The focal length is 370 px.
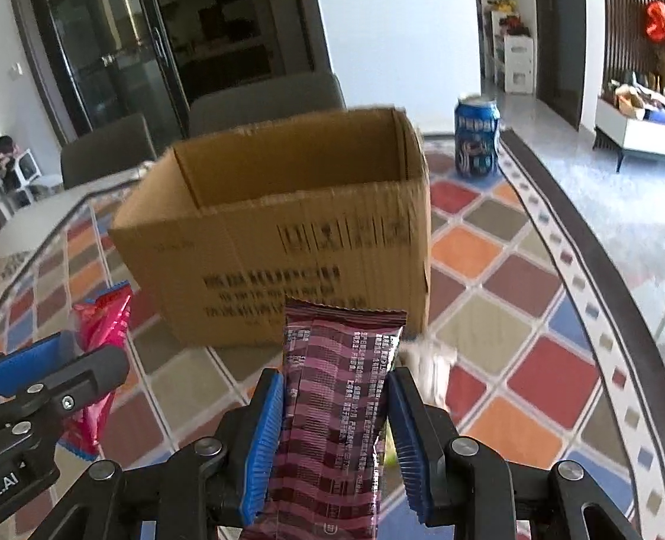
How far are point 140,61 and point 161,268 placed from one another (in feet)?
5.636

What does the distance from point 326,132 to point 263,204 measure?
0.479 feet

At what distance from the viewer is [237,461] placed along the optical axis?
0.234 ft

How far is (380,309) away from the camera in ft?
0.893

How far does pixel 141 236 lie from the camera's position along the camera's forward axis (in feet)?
0.767

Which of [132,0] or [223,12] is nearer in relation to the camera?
[132,0]

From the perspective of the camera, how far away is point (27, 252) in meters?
0.610

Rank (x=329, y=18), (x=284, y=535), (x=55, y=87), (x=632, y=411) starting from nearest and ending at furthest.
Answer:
1. (x=284, y=535)
2. (x=632, y=411)
3. (x=329, y=18)
4. (x=55, y=87)

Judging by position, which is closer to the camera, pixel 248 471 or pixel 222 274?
pixel 248 471

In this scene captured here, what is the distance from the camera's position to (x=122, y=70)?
4.617 feet

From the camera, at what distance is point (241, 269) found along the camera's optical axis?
251 mm

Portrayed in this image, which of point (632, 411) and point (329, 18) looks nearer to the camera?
point (632, 411)

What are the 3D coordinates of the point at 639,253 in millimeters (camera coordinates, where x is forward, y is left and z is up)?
(1231, -1400, 88)

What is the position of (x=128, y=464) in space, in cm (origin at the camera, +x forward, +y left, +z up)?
(24.4, 17.5, -16.5)

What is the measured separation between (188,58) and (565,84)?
11.653 feet

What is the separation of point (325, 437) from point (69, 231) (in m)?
0.764

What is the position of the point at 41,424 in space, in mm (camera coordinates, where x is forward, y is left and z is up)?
(77, 89, -46)

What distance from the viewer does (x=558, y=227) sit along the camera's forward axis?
0.371m

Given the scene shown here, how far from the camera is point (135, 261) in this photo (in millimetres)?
251

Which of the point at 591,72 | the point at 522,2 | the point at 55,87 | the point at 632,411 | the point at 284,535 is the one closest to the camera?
the point at 284,535

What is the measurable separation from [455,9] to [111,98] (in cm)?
168.8

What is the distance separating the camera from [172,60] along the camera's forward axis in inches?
53.89

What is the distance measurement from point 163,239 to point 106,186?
0.707 metres
